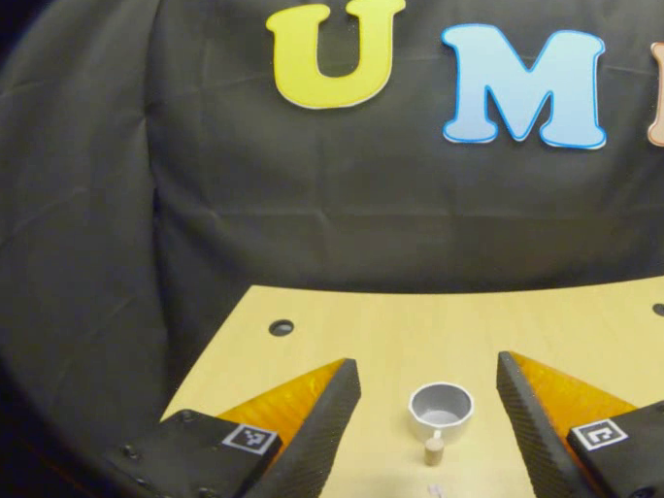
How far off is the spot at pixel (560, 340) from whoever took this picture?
The z-distance from the camera to the spot at pixel (560, 340) is 467 mm.
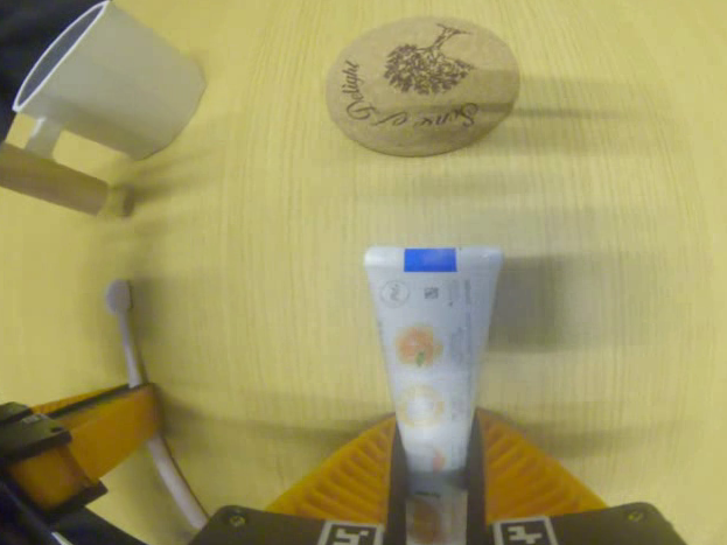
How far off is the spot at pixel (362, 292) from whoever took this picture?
The z-distance from the camera to the spot at pixel (362, 292) is 155 mm.
